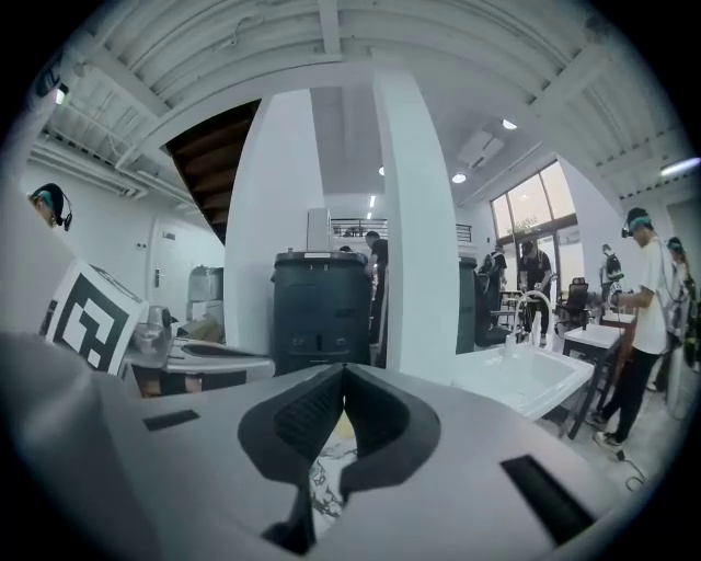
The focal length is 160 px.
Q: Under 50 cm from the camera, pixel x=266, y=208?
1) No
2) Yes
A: 1) No
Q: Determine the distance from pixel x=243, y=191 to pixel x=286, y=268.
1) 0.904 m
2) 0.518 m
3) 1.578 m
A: 2) 0.518 m
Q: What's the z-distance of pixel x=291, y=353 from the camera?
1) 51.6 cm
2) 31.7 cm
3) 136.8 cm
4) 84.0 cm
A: 4) 84.0 cm
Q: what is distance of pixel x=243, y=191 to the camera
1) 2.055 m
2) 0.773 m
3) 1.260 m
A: 2) 0.773 m
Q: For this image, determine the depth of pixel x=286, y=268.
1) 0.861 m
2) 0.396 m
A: 1) 0.861 m
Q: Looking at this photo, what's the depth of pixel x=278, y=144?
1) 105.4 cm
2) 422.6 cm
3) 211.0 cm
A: 1) 105.4 cm
